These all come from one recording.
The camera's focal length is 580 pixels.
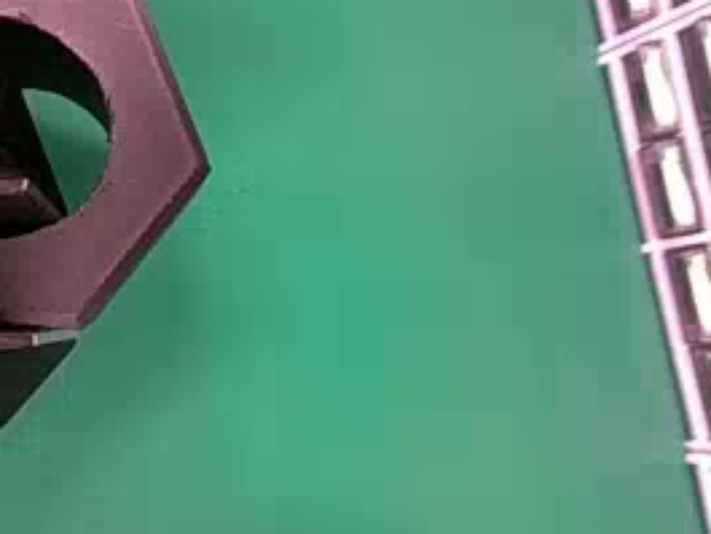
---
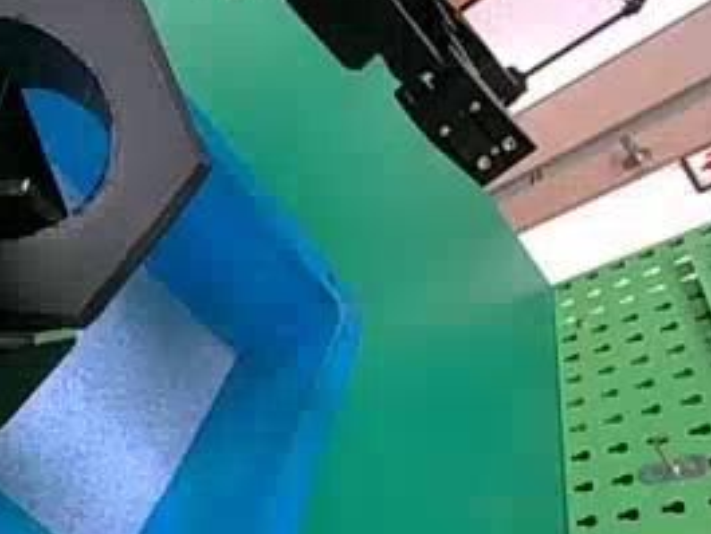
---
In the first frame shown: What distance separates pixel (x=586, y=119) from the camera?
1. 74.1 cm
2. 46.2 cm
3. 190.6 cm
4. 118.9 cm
2
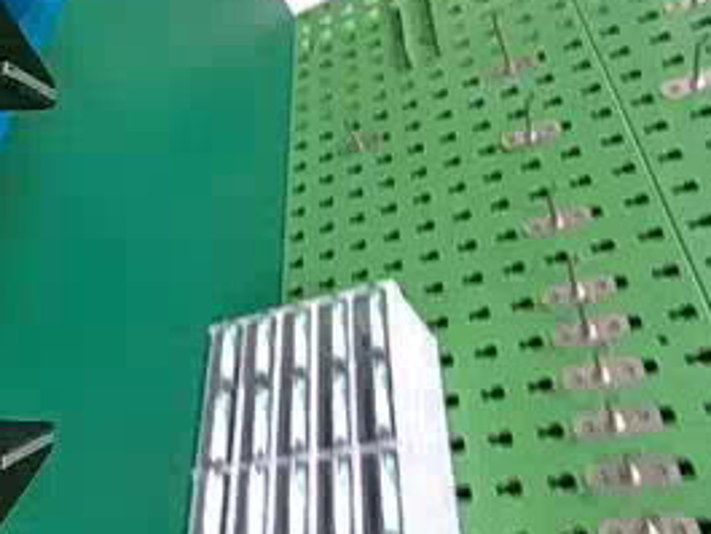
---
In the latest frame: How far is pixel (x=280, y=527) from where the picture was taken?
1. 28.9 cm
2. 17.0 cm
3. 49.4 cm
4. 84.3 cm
3
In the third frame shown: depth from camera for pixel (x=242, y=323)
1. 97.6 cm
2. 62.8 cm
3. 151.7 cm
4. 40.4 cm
2
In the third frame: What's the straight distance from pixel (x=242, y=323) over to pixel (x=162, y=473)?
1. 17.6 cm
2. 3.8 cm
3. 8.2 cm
1
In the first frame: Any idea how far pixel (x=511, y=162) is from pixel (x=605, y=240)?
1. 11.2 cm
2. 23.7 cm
1
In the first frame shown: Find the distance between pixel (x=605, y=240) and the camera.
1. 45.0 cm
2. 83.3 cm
1
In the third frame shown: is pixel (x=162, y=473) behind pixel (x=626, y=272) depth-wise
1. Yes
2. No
2
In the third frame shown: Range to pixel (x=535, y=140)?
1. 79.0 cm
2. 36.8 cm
1
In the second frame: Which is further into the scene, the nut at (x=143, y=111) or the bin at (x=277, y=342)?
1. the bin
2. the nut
1
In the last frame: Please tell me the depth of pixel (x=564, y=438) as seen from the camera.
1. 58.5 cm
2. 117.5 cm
1
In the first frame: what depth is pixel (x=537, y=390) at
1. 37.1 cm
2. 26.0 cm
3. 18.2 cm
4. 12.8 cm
1
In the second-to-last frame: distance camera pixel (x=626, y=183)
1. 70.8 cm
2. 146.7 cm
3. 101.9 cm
2
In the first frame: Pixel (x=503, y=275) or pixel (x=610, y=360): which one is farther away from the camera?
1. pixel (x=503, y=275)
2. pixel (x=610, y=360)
2
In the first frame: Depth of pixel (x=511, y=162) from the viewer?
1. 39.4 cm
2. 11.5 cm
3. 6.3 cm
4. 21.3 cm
1
